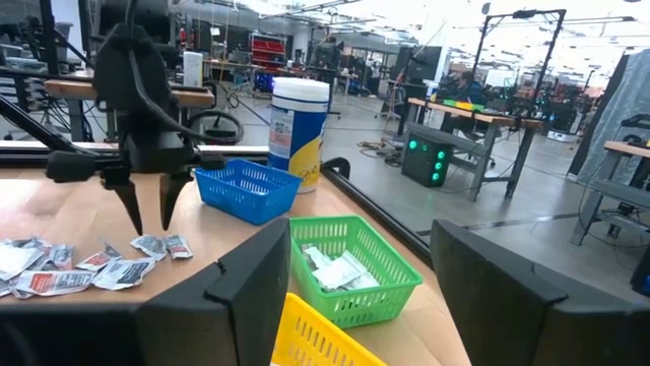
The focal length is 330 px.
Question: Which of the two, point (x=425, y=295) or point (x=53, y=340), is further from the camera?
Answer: point (x=425, y=295)

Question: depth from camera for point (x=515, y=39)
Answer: ~144.8in

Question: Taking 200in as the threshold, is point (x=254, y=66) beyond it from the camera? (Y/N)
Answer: N

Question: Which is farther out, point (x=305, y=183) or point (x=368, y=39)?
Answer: point (x=368, y=39)

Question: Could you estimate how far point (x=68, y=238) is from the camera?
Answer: ~16.6in

